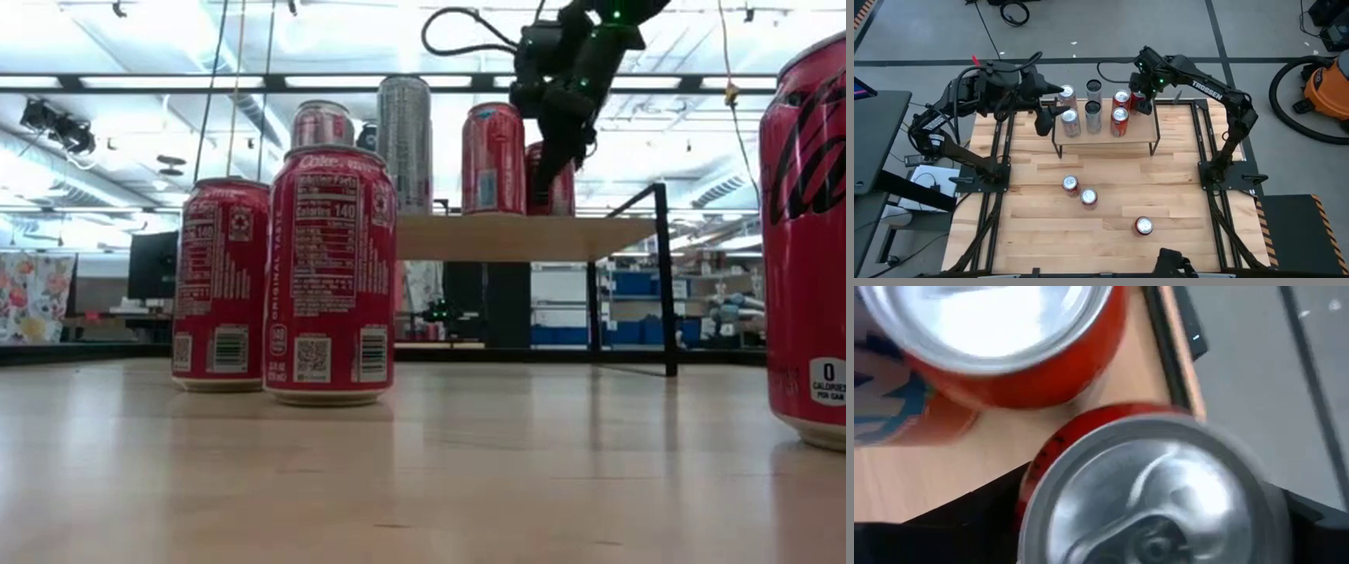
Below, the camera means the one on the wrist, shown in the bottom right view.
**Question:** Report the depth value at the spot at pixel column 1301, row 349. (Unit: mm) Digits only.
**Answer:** 1235

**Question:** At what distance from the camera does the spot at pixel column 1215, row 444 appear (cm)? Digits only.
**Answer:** 6.3

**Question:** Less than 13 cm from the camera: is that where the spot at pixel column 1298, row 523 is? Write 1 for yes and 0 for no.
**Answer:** 1

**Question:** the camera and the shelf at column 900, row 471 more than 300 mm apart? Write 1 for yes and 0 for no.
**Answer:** 0

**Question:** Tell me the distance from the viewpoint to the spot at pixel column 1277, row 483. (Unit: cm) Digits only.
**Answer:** 118.0

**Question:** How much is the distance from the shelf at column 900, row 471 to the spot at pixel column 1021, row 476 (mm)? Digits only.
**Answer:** 135

